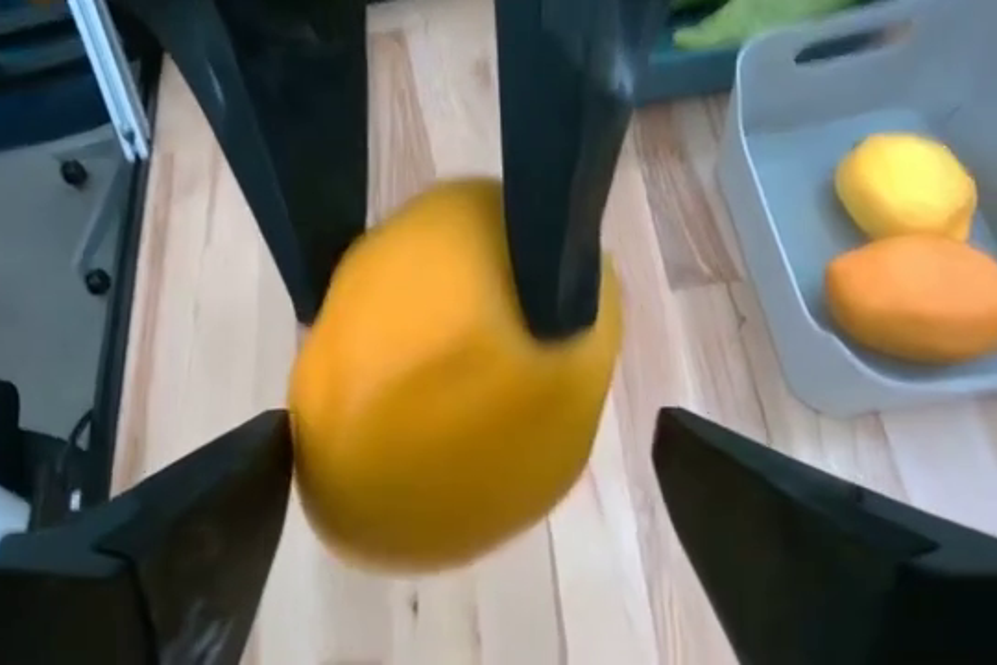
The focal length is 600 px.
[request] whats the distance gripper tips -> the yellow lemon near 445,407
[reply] That's about 25 mm.
